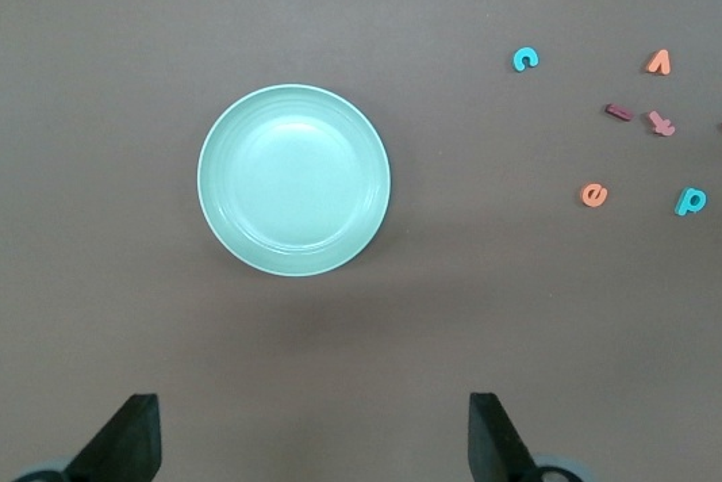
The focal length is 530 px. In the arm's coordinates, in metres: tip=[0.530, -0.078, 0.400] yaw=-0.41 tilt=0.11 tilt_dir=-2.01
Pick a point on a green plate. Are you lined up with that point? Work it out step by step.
Green plate: pixel (292, 182)
Where the gripper would land: (340, 191)
Gap right in the image ≈ -0.050 m
Gap up in the image ≈ 0.011 m
Image right, in the arm's axes = (cos(yaw), sin(yaw)) = (cos(-0.41), sin(-0.41)) = (0.917, -0.399)
Image up, in the arm's axes = (-sin(yaw), cos(yaw)) = (0.399, 0.917)
Move = gap right · image right + gap up · image up = -0.050 · (0.917, -0.399) + 0.011 · (0.399, 0.917) = (-0.041, 0.030) m
New position = tip + move = (0.530, -0.078) + (-0.041, 0.030) = (0.489, -0.048) m
Length of the move = √((-0.041)² + 0.030²) = 0.051 m
Lined up (within 0.02 m)? 0.051 ≥ 0.02, so no
